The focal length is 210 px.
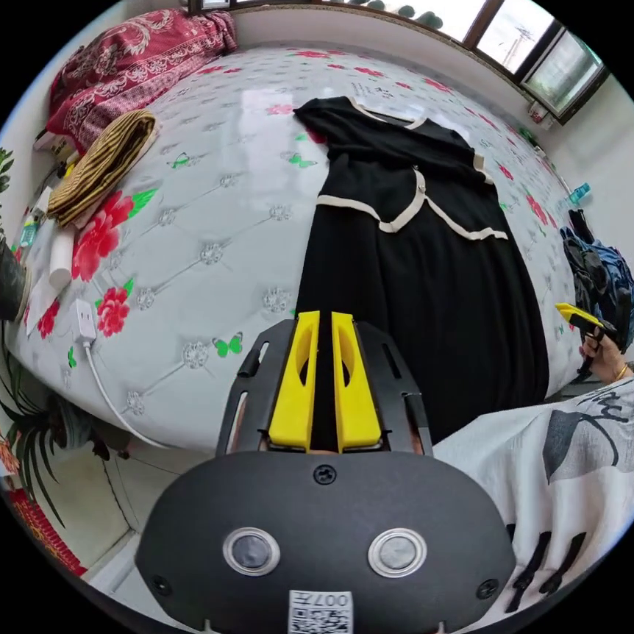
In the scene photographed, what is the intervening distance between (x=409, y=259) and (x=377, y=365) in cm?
24.5

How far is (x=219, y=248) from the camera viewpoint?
26.1cm

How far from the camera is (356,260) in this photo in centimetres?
25.8

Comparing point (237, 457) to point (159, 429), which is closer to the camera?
point (237, 457)

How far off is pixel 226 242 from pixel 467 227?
0.419 meters

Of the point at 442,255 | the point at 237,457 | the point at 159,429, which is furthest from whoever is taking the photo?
the point at 442,255

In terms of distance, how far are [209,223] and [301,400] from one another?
300 millimetres

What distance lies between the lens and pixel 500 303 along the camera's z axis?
287 millimetres

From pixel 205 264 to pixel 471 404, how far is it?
44.4 cm

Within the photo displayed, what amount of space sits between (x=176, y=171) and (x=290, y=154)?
22.4 centimetres

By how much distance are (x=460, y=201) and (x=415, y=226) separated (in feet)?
0.537

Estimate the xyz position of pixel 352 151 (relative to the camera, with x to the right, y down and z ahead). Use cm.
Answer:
(6.1, -30.5, 30.4)

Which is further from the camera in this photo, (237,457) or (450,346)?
(450,346)

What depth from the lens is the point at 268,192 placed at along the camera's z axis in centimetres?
28.8

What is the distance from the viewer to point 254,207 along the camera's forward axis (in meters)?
0.279

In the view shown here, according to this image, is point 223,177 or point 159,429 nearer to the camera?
point 159,429

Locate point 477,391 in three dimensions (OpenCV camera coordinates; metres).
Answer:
(0.252, 0.120, 0.252)

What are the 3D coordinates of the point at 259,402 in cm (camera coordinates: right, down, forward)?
(-2.2, 3.2, 7.2)

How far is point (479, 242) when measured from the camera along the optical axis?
304mm

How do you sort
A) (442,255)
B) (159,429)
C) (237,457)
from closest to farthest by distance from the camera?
1. (237,457)
2. (159,429)
3. (442,255)

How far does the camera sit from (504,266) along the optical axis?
0.294 metres

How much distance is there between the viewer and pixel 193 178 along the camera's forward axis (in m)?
0.283

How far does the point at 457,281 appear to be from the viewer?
282 mm
